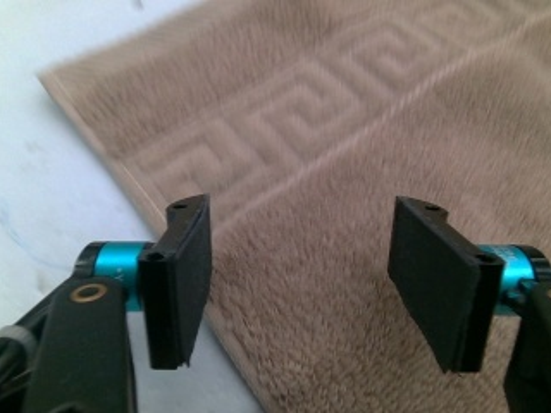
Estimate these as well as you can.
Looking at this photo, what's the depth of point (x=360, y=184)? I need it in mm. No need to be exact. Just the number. 131
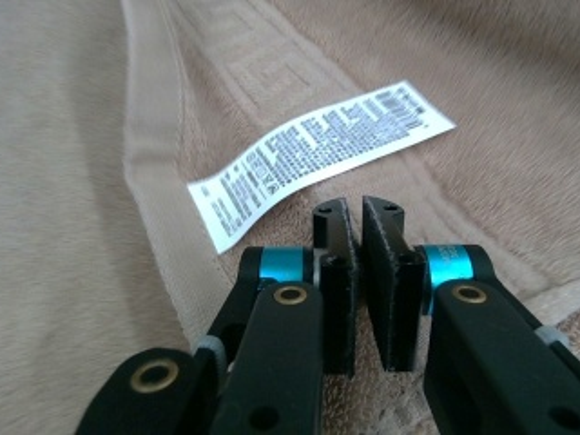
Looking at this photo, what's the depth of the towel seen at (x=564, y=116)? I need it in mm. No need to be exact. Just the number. 161
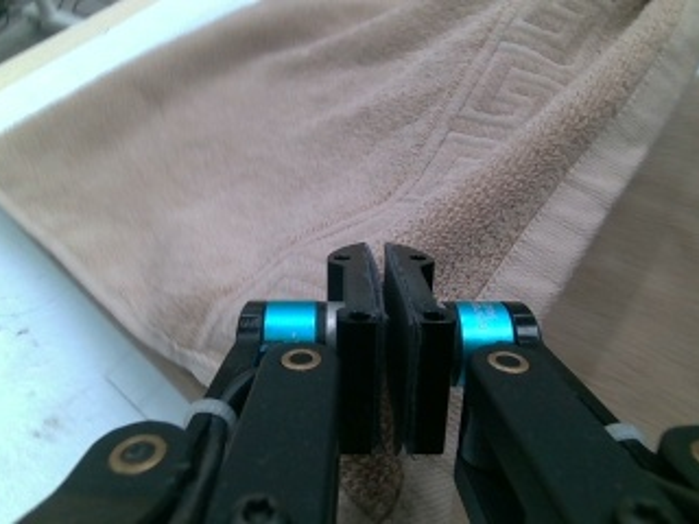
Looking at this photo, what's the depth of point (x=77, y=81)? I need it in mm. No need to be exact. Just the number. 351
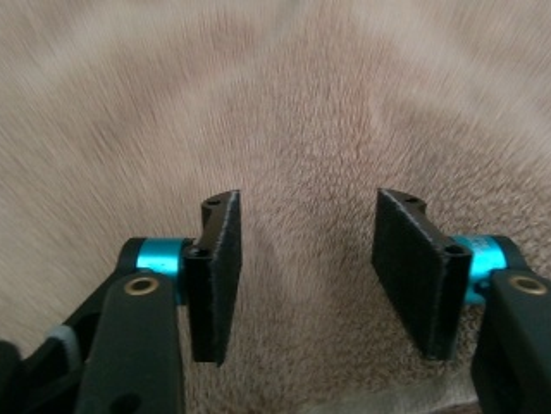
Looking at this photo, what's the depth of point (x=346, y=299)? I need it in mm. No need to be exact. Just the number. 128
